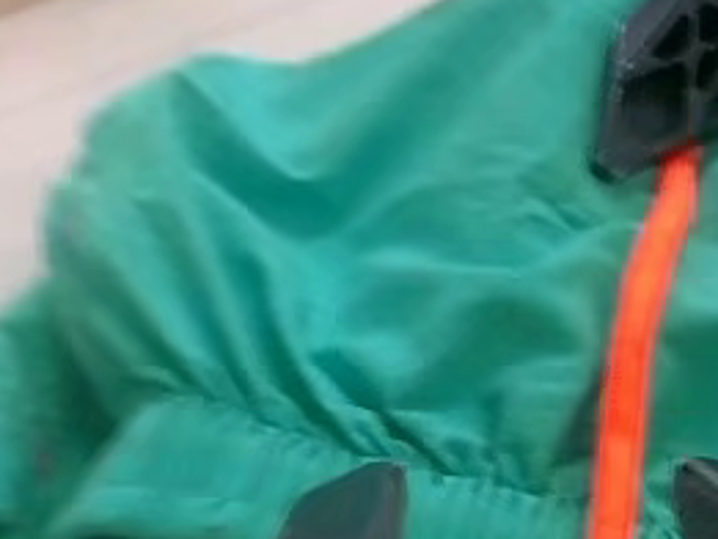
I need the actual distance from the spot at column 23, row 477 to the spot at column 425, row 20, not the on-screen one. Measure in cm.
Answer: 10.9 centimeters.
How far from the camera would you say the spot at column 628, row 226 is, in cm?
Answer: 16.8 centimeters.
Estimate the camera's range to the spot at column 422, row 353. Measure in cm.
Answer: 14.6 centimeters.
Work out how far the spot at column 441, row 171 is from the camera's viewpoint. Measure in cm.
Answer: 17.4 centimeters.
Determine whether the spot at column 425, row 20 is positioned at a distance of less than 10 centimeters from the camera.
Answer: No.
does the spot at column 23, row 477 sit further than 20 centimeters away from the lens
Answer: No.
